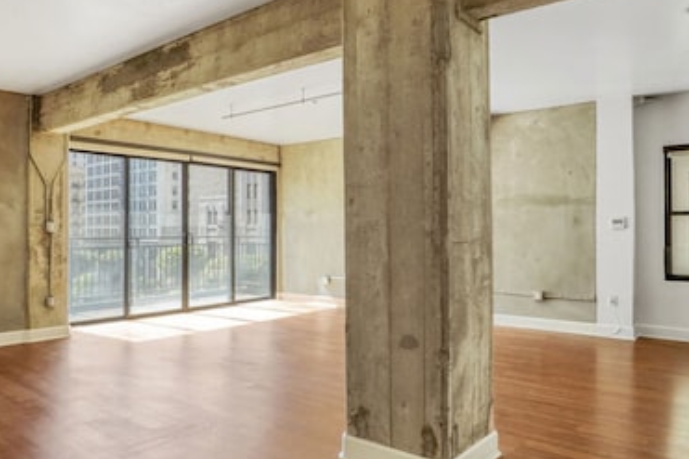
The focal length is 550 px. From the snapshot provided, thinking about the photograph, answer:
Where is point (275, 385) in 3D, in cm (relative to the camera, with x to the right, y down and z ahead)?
(-57, 126, 440)

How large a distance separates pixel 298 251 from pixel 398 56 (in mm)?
7374

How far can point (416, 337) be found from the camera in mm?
2712

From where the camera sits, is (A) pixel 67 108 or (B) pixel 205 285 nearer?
(A) pixel 67 108

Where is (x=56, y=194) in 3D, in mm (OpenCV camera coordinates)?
(-3407, -418, 6210)

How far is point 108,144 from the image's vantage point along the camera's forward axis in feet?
23.6

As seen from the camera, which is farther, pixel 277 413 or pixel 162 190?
pixel 162 190

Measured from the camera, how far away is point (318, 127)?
8.37m

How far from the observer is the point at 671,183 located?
21.4 feet

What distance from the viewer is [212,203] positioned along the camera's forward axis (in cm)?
902

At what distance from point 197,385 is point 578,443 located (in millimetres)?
2766

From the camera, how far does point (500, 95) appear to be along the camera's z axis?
6435 mm

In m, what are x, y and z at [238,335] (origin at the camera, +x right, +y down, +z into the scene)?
(-1.29, 1.27, 6.51)

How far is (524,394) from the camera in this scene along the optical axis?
4.25 m

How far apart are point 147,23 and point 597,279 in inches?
221

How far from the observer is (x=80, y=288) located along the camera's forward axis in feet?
23.4

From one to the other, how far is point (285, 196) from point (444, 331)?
7.68m

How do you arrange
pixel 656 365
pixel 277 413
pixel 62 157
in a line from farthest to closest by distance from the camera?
pixel 62 157
pixel 656 365
pixel 277 413

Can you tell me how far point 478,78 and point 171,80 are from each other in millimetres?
2540

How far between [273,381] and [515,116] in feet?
15.9

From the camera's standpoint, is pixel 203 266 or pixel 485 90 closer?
pixel 485 90

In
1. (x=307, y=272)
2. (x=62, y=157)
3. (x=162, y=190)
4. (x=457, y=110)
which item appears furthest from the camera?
(x=307, y=272)

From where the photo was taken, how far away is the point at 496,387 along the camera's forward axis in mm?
4440
